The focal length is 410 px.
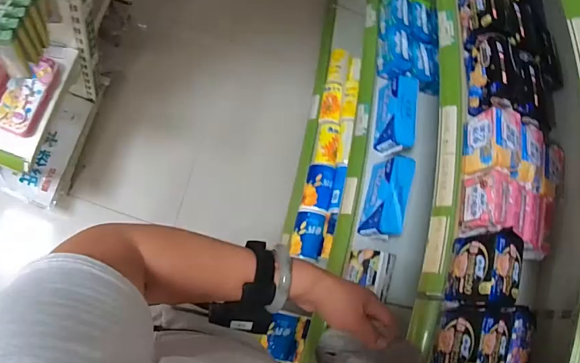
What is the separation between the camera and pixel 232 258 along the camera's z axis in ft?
1.316

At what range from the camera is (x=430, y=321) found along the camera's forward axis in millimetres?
692

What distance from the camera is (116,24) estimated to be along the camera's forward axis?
123.6 cm

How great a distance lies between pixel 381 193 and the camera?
104.0 cm

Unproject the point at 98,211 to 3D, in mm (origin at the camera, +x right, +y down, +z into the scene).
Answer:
(-628, 111, 1270)

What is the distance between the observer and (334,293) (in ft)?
1.468

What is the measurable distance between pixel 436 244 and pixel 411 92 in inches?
20.79

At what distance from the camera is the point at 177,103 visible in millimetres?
1445

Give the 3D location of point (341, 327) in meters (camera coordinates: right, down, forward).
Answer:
(0.067, 0.166, 0.455)

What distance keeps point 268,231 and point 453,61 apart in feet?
2.847

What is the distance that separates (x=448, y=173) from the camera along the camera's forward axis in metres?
0.756

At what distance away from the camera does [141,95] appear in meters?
1.392

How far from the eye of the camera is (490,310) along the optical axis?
58.7 centimetres

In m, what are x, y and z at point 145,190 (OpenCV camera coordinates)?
(-0.488, 0.033, 1.346)

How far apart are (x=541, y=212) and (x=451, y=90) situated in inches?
12.21
